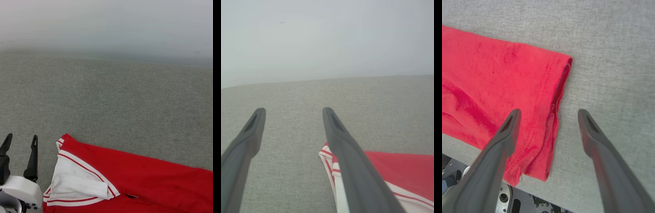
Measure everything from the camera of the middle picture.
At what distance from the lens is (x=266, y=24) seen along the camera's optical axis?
0.52 metres

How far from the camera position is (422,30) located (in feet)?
2.01

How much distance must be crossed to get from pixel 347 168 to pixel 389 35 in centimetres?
66.6

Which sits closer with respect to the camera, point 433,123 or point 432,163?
point 432,163

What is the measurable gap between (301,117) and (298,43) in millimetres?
389

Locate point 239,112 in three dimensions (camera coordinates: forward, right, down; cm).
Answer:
(33.3, -22.1, 1.6)

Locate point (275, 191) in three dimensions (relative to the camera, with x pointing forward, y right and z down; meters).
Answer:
(0.203, -0.076, 0.125)

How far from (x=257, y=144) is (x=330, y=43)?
0.59 m

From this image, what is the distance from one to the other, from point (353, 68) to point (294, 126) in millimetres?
469

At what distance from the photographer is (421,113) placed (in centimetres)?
33.7

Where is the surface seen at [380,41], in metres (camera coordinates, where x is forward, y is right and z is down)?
(0.620, 0.212, -0.264)

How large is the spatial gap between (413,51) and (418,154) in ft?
1.81

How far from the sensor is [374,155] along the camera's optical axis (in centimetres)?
25.2

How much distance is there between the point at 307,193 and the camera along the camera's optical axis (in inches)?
8.12

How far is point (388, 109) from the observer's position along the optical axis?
34.7cm

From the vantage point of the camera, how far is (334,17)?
541 millimetres

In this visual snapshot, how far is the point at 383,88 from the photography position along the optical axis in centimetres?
42.3

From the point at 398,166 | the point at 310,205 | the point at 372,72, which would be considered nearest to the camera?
the point at 310,205

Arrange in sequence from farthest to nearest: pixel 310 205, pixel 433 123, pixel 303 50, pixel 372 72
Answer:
pixel 372 72
pixel 303 50
pixel 433 123
pixel 310 205

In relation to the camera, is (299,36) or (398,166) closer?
(398,166)

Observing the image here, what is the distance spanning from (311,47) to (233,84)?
43.2 centimetres

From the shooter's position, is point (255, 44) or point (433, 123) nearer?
point (433, 123)

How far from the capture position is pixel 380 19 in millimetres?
567
